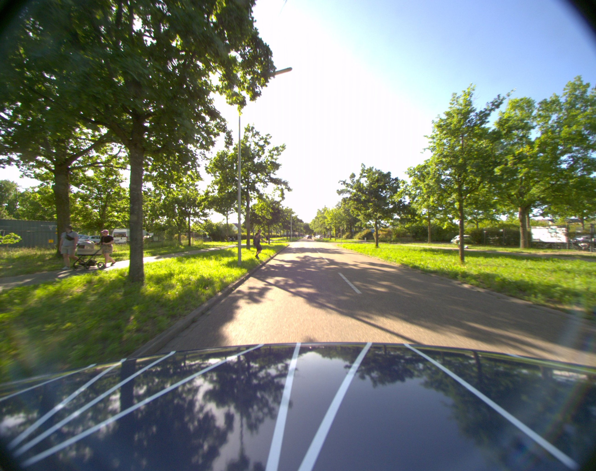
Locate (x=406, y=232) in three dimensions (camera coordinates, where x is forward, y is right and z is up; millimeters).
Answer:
(46356, 23703, 1117)

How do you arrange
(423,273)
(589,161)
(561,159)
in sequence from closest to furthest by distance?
1. (423,273)
2. (561,159)
3. (589,161)

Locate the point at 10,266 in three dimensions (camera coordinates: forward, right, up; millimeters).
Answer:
(9228, -12740, -1278)

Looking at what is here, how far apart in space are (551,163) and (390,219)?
1176 centimetres

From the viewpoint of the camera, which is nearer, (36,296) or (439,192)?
(36,296)

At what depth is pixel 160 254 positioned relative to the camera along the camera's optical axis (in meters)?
14.7

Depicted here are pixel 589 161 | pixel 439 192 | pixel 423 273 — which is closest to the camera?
pixel 423 273

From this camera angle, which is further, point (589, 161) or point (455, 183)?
point (589, 161)

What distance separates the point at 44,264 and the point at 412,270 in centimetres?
1717

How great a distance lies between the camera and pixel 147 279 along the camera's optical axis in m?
7.00

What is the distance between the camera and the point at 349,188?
2331 centimetres

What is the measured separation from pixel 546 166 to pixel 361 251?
13.7 metres

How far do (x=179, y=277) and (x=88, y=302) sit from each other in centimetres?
281

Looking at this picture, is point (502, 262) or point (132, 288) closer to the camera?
point (132, 288)

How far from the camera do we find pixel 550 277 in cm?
785

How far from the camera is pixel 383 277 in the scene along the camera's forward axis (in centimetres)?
880

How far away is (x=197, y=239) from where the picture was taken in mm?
31130

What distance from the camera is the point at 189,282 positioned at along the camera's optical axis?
22.4 feet

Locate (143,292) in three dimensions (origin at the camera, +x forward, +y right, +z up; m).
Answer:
(5.51, -4.09, -1.44)

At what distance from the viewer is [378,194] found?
20057mm

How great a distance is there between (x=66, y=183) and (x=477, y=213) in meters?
19.9

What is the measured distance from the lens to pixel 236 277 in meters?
7.22

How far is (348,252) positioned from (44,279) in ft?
65.8
